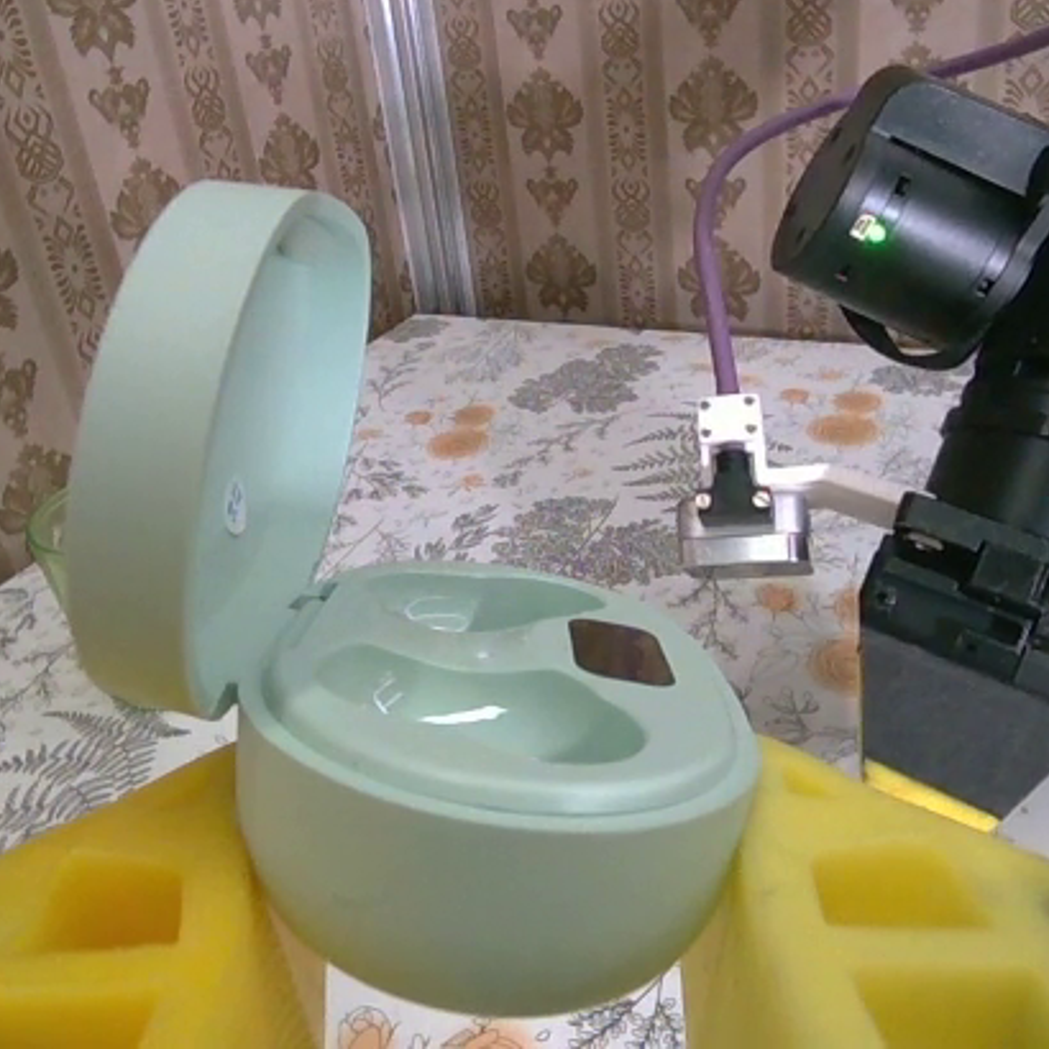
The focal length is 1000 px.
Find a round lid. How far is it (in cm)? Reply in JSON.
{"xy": [216, 420], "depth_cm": 7.1}
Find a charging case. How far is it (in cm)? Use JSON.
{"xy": [495, 766], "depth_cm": 6.9}
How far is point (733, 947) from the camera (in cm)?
7.2
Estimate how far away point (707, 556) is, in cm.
31.1
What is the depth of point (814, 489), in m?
0.306
